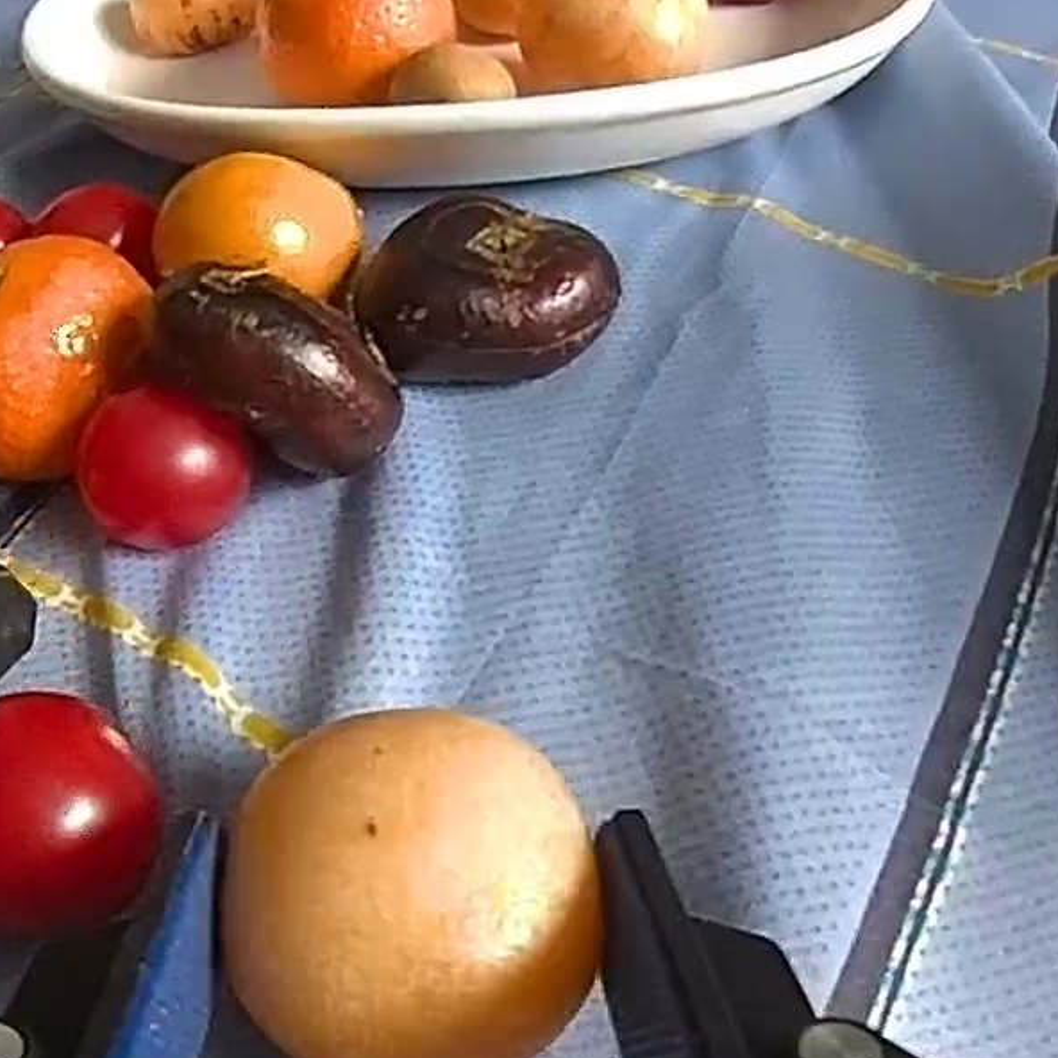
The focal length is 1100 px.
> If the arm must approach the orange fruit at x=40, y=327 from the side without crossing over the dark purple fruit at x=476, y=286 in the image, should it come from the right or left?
left
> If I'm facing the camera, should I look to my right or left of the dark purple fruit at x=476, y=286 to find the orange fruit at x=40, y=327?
right
